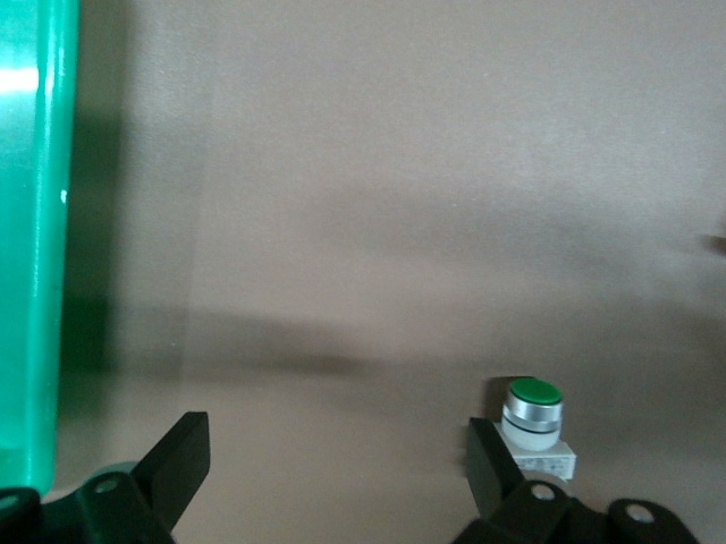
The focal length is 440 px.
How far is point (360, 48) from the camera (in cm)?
18.5
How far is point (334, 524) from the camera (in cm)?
24.7
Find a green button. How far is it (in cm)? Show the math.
Location: (535, 391)
Opposite edges: (511, 385), (560, 397)
Size in pixels = √((560 − 511)² + (397 − 385)²) = 50 px
True size ≈ 2.4 cm
Depth = focal length × true size ÷ size in pixels = 440 × 2.4 ÷ 50 = 21.1 cm
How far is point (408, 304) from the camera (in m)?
0.217
